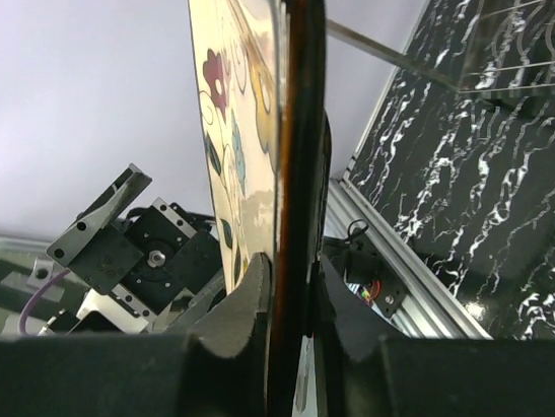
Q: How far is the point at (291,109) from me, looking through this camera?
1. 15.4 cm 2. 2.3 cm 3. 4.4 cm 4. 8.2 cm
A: 4
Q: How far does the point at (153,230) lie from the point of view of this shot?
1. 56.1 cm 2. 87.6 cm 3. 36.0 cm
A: 3
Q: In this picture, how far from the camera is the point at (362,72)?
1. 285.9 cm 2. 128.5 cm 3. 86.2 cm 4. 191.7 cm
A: 3
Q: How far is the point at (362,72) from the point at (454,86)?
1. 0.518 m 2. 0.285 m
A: 2
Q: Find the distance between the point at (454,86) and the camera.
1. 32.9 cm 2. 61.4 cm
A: 2
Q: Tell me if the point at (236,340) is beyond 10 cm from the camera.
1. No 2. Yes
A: 1
